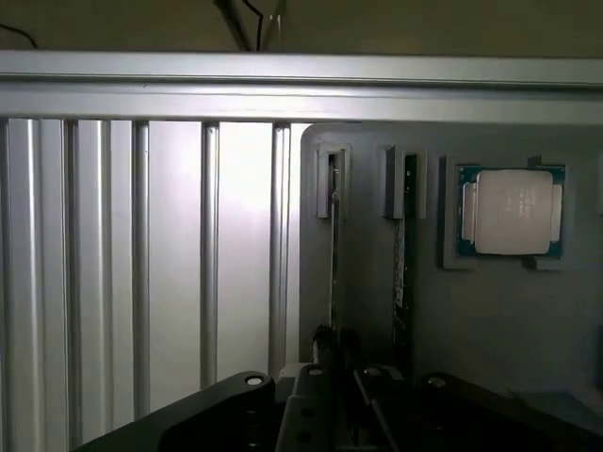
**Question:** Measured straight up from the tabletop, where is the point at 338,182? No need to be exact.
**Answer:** It's 0.03 m up.

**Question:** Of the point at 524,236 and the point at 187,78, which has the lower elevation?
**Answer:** The point at 187,78 is lower.

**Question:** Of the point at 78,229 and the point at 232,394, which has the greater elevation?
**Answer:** The point at 232,394 is higher.

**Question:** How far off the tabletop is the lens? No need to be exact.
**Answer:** It's 0.21 m up.

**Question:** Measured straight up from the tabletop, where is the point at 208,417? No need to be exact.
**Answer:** Its height is 0.12 m.

